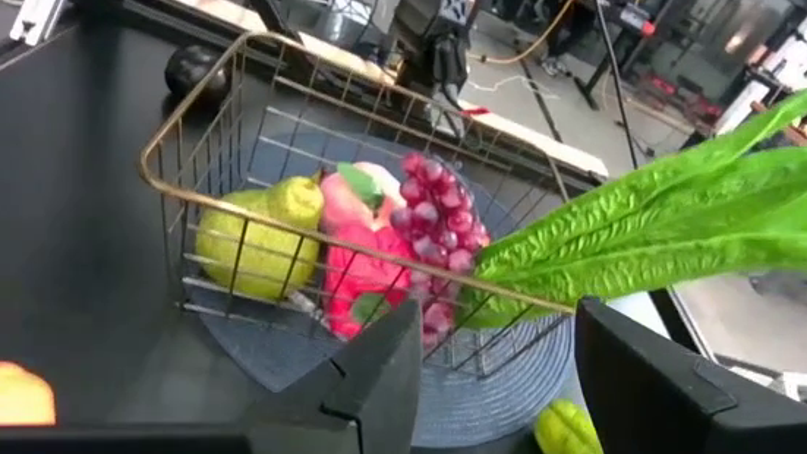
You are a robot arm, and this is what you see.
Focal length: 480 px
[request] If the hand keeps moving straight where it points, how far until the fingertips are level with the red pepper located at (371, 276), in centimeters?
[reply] About 20.0 cm.
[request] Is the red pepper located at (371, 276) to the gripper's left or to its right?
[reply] Left for the red pepper located at (371, 276).
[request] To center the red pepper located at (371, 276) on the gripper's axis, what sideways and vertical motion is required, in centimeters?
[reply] Aligning the claw with the red pepper located at (371, 276) in gripper coordinates takes 7.3 cm to the left and 8.0 cm down.
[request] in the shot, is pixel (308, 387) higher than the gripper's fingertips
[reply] No.
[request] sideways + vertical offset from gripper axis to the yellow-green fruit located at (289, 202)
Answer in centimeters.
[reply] It's 12.0 cm to the left and 2.6 cm down in the gripper's frame.
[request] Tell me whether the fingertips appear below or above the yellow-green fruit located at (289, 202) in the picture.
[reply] The fingertips appear below the yellow-green fruit located at (289, 202) in the picture.
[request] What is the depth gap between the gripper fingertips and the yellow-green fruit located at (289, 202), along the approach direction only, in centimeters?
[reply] Something like 19.3 cm.
